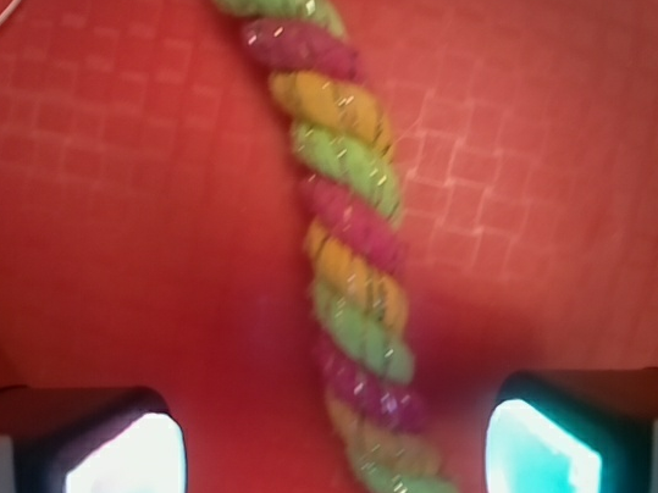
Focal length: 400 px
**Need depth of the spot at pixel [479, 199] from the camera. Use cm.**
8.8

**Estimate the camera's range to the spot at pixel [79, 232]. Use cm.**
8.8

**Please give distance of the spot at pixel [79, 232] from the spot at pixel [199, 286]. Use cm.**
3.0

